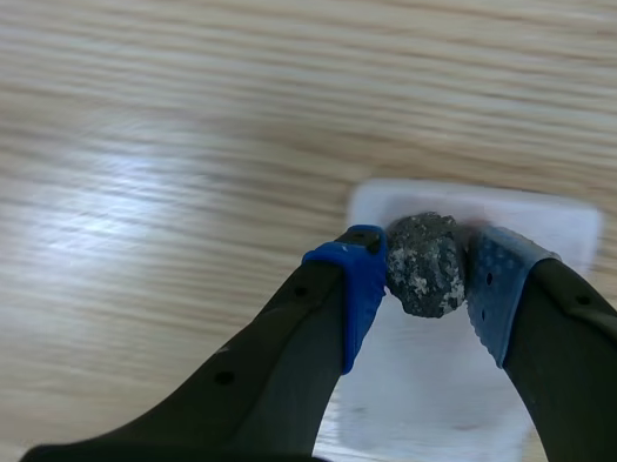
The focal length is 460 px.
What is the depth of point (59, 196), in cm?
14.0
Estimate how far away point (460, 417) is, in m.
0.149
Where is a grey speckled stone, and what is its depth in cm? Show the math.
Position in the image: (427, 265)
Opposite edges: (387, 265), (464, 265)
Apparent size = 464 - 387 = 77 px
Actual size: about 2.2 cm
Distance = focal length * actual size / apparent size = 460 * 2.2 / 77 = 13.1 cm
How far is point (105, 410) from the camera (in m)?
0.190
